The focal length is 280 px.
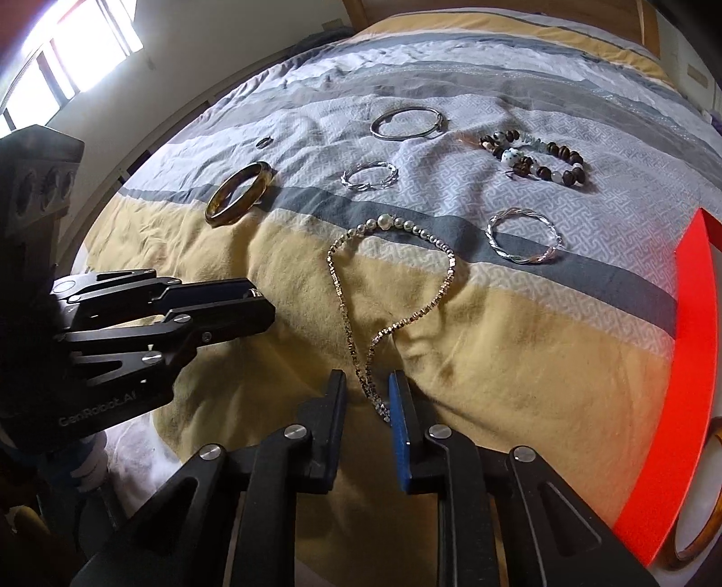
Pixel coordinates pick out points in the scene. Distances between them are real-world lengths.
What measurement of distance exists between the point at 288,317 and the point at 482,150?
173mm

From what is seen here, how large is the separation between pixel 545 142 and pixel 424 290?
166 millimetres

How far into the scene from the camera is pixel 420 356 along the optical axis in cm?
10.9

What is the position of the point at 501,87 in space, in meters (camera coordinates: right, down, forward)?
(0.159, -0.262, 0.224)

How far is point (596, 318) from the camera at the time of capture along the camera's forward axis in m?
0.090

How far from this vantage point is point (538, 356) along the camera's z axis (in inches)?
3.65

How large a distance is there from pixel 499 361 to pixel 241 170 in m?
0.275

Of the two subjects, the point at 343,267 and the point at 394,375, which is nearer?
the point at 394,375

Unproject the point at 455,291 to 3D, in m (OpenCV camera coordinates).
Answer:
(0.039, -0.007, 0.118)

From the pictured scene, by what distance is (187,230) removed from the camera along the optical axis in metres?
0.220

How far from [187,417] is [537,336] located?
174mm

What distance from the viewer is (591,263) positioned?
10.2cm

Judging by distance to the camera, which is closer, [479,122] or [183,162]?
[479,122]

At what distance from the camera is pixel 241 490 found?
0.060 metres

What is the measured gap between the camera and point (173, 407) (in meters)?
0.125

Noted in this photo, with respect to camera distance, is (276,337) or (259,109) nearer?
(276,337)

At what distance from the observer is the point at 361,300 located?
13.0cm
